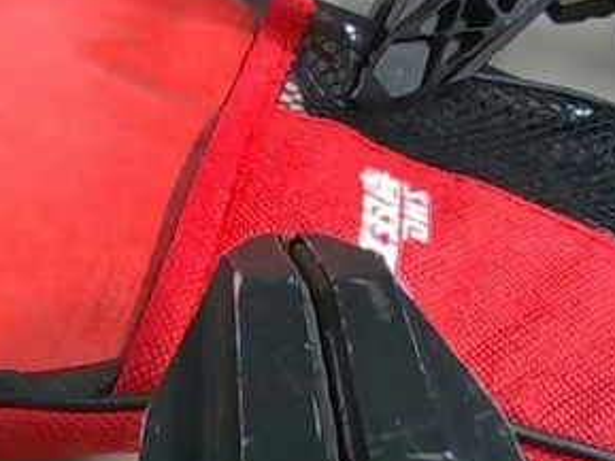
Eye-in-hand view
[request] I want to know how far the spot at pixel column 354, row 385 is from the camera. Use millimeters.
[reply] 68mm
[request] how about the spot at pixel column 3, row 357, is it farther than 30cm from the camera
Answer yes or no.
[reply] no
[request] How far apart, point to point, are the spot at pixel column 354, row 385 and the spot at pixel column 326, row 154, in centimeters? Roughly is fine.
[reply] 12cm
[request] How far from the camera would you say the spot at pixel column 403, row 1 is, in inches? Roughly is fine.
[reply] 8in
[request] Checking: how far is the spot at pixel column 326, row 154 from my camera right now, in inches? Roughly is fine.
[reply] 7in
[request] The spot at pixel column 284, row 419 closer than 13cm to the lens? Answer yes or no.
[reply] yes
